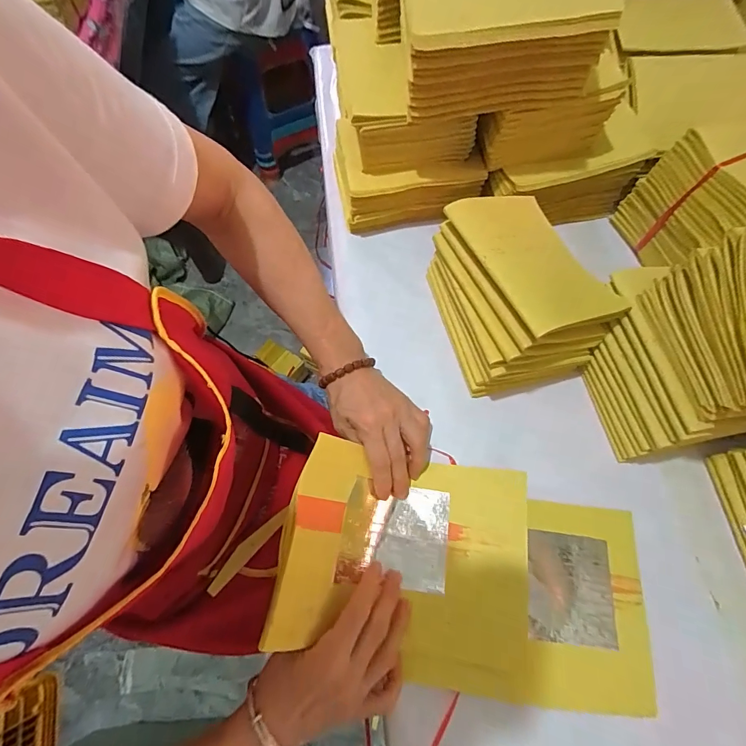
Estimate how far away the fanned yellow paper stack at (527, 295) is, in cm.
39.6
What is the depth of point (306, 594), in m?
0.285
